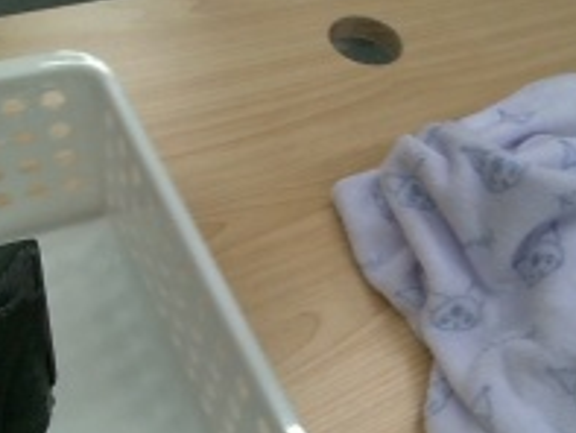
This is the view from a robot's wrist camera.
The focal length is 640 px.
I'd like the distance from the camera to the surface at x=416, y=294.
28.5 cm.

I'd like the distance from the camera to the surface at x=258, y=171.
33.6 cm.

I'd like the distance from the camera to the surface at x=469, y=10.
46.1 cm.

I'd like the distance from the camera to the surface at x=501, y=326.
26.6 cm.

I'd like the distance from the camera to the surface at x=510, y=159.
25.4 cm.

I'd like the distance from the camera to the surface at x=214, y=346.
20.6 cm.

